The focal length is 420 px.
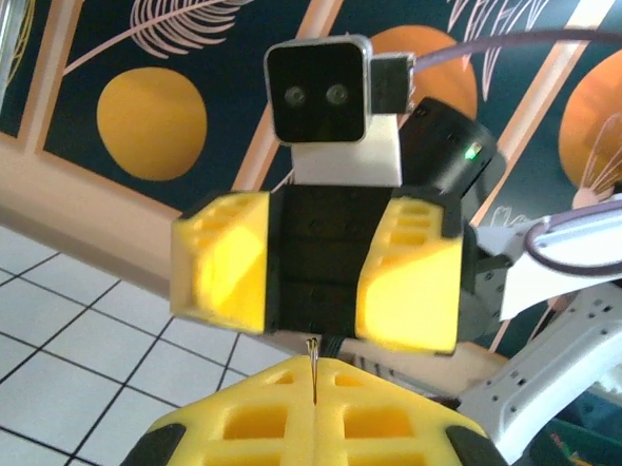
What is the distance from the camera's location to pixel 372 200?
0.18 meters

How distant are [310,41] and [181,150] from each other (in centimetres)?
54.5

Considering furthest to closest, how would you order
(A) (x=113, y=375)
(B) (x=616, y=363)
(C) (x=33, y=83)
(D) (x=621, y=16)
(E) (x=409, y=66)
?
(C) (x=33, y=83), (D) (x=621, y=16), (A) (x=113, y=375), (B) (x=616, y=363), (E) (x=409, y=66)

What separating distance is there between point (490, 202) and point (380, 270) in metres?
0.64

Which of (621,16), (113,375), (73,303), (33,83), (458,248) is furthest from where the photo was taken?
(33,83)

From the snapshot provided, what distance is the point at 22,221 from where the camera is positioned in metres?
0.70

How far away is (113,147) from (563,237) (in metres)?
0.64

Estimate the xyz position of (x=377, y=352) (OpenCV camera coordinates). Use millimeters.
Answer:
(122, 217, 761)

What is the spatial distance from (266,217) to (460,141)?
0.13 m

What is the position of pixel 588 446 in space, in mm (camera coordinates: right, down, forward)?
(484, 371, 728)

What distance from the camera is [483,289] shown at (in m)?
0.28

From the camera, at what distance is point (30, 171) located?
2.236ft

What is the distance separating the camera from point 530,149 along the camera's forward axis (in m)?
0.65

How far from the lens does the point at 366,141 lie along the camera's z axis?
180 mm

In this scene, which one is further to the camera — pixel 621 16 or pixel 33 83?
pixel 33 83

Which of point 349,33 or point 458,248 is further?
point 349,33

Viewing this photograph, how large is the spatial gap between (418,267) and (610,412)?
104.5cm

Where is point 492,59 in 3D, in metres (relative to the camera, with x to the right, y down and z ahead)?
(0.271, -0.258, 0.617)

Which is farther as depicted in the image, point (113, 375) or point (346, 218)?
point (113, 375)

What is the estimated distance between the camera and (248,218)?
14.9cm

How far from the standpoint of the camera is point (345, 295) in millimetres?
182

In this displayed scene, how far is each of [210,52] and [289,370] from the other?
2.090 ft

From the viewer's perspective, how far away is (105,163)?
678 millimetres
